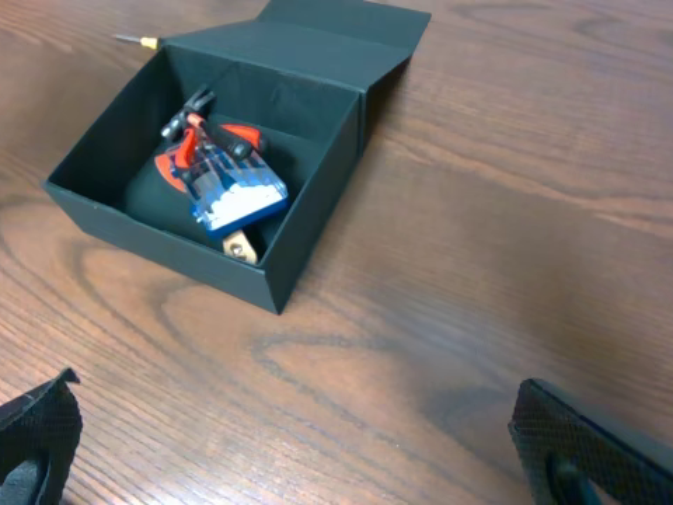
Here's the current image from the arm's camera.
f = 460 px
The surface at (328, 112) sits 406 mm from the camera.
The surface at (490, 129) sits 462 mm from the camera.
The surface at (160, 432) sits 317 mm from the camera.
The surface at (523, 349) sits 352 mm from the camera.
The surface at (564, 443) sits 82 mm from the camera.
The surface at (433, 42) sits 530 mm from the camera.
